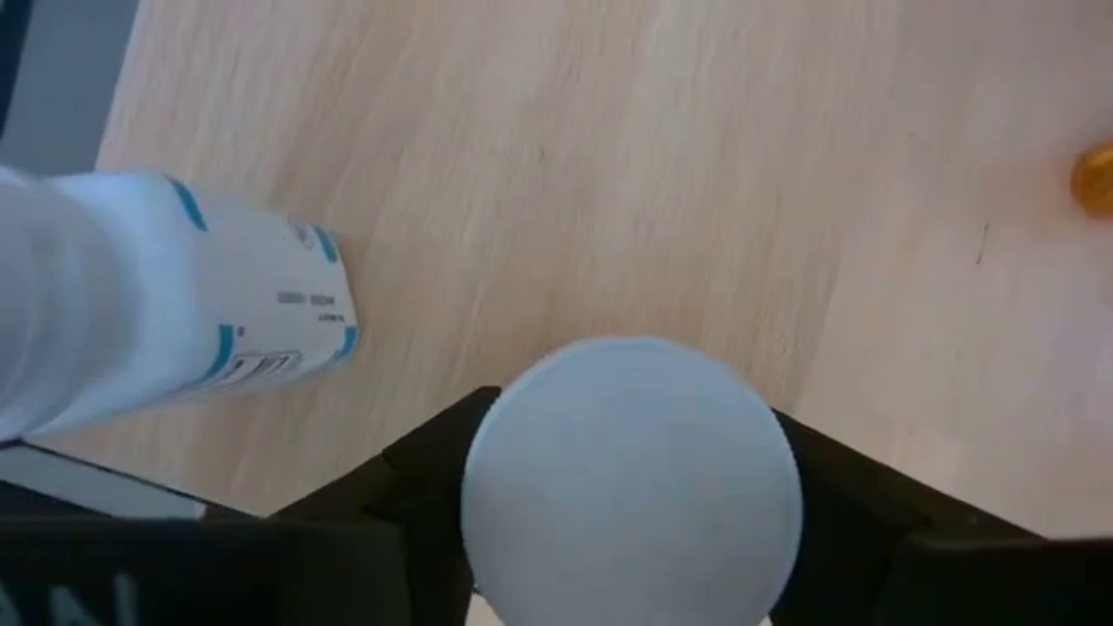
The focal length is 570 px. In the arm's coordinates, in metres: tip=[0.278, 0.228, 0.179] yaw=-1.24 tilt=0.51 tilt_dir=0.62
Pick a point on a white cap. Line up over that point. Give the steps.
White cap: at (630, 479)
Going straight down, the gripper lands at: (613, 416)
Gap right in the image: about 0.004 m
Gap up in the image: about -0.007 m
Image right, in the arm's axes = (cos(yaw), sin(yaw)) = (cos(-1.24), sin(-1.24)) = (0.325, -0.946)
Image up, in the arm's axes = (-sin(yaw), cos(yaw)) = (0.946, 0.325)
Move = gap right * image right + gap up * image up = 0.004 * (0.325, -0.946) + (-0.007) * (0.946, 0.325) = (-0.005, -0.006) m
New position = tip + move = (0.278, 0.228) + (-0.005, -0.006) = (0.273, 0.222) m
Distance to move = sqrt((-0.005)^2 + (-0.006)^2) = 0.008 m
Lined up before the move (within 0.02 m)? 0.008 < 0.02, so yes
